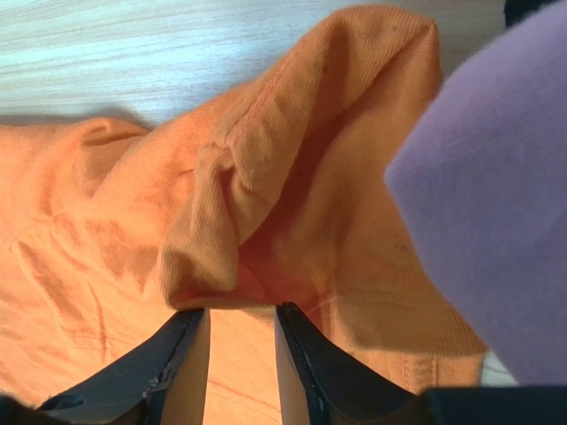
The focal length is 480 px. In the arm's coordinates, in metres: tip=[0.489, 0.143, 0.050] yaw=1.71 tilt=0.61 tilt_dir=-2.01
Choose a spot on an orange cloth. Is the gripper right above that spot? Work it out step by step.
Orange cloth: at (19, 240)
Where the gripper would land: (280, 259)
Offset right in the picture ≈ -0.140 m
Offset up in the picture ≈ -0.030 m, ignoring height (the point only appears above the landing spot because of the viewpoint)
Picture right, in the arm's axes = (cos(yaw), sin(yaw)) = (cos(1.71), sin(1.71)) = (-0.139, 0.990)
Picture up, in the arm's axes = (-sin(yaw), cos(yaw)) = (-0.990, -0.139)
Move = offset right × picture right + offset up × picture up = -0.140 × (-0.139, 0.990) + (-0.030) × (-0.990, -0.139) = (0.049, -0.134) m
Goal = tip + move = (0.489, 0.143) + (0.049, -0.134) = (0.538, 0.009) m
Distance to move = √(0.049² + (-0.134)²) = 0.143 m
Lined up (within 0.02 m)? 0.143 ≥ 0.02, so no
